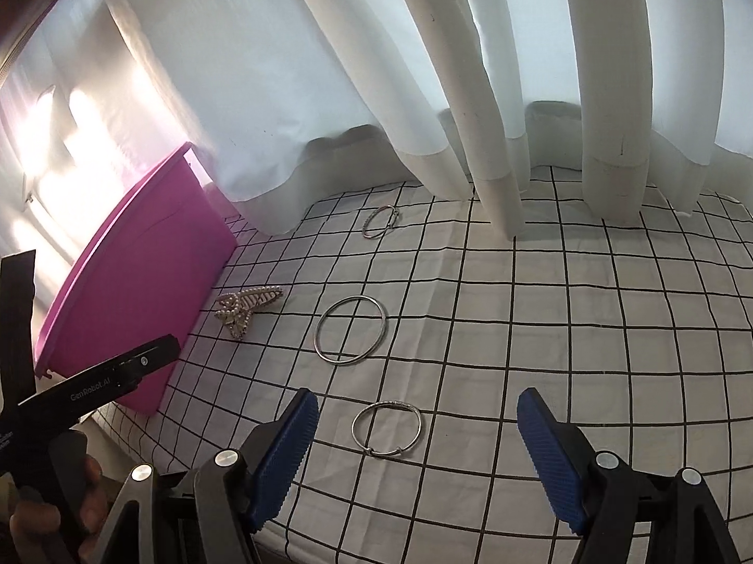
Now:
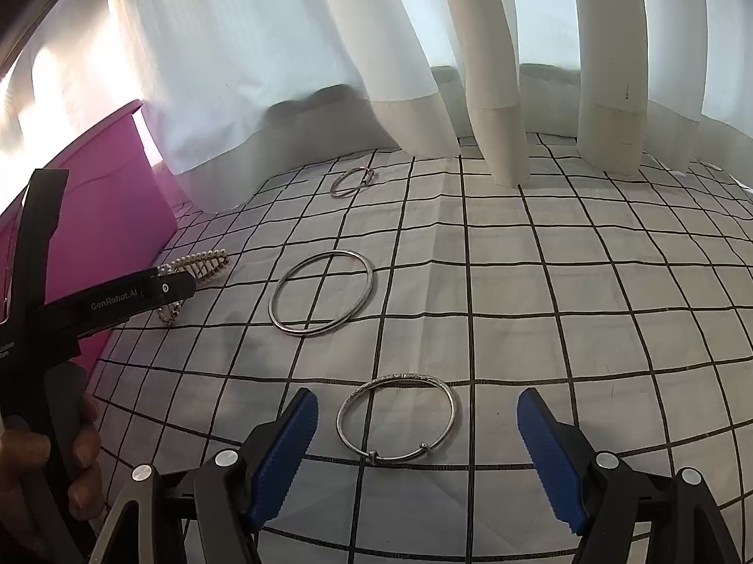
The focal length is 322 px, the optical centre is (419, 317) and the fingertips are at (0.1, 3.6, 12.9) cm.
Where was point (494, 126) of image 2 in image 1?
[488, 192]
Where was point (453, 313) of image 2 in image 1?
[434, 361]
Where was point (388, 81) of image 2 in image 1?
[403, 137]
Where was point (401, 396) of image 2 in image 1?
[392, 414]
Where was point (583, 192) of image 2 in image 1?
[571, 245]
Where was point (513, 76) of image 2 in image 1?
[502, 147]
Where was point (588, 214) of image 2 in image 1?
[567, 271]
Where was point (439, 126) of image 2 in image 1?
[450, 175]
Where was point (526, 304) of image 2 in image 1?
[486, 358]
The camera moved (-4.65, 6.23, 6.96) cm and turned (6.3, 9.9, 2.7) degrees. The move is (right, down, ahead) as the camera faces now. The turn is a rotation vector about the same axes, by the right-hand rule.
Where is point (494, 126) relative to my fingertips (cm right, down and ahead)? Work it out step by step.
Same point in image 1: (488, 192)
Lens distortion: too large to triangulate
Estimated depth ≈ 20.4 cm
Right of the camera ≈ 5.7 cm
Down from the camera ≈ -14.3 cm
Offset = (right, down, depth) − fingertips = (5.7, -14.3, 20.4) − (0.1, 3.6, 12.9) = (5.6, -17.9, 7.5) cm
Between the fingers? no
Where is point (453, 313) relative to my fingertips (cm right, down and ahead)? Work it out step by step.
Same point in image 1: (434, 361)
Lens distortion: small
Without the rotation = (434, 361) rotated by (-6.3, -9.9, -2.7) degrees = (381, 399)
Parallax in y = 399 − 313 = 86 px
Pixels from centre = 399 − 317 = 82 px
Depth = (focal length × move down − pixels from centre × move ahead) / parallax = (322 × 6.23 − 82 × 6.96) / 86 = (2006.06 − 570.72) / 86 = 1435.34 / 86 = 16.7 cm
Right of the camera = (x − centre x) × depth / focal length = (453 − 419) × 16.7 / 322 = 1.8 cm
Down from the camera = (y − centre y) × depth / focal length = (313 − 317) × 16.7 / 322 = -0.2 cm
Offset = (right, down, depth) − fingertips = (1.8, -0.2, 16.7) − (0.1, 3.6, 12.9) = (1.7, -3.8, 3.8) cm
Between the fingers? no
